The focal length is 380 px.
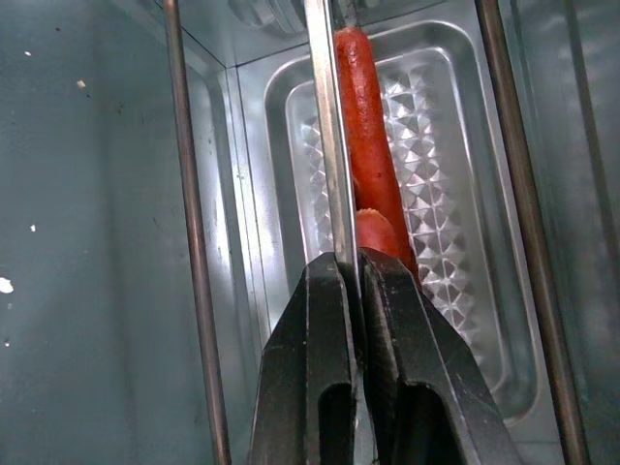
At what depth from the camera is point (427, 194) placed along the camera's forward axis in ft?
0.710

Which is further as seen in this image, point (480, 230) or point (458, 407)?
point (480, 230)

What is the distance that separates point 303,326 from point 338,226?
27mm

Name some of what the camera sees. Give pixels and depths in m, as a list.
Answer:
- sausage tray [436,145]: 0.215 m

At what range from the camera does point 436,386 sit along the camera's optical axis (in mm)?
57

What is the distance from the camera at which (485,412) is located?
0.179ft

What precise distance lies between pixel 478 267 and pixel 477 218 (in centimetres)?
2.7

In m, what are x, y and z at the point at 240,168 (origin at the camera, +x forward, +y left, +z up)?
(0.237, 0.039, 0.039)

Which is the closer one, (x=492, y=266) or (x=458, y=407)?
(x=458, y=407)

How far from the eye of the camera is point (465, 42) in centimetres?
20.5

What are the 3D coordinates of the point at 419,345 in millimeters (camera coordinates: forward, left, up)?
(62, -19, -18)

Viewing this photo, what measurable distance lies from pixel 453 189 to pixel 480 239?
31mm

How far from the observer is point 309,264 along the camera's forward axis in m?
0.078

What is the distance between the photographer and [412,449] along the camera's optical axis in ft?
0.202

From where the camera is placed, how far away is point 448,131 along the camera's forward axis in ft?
0.702

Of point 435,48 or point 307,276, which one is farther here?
point 435,48

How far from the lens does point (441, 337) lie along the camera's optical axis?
6.4cm

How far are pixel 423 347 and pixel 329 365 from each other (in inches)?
0.62
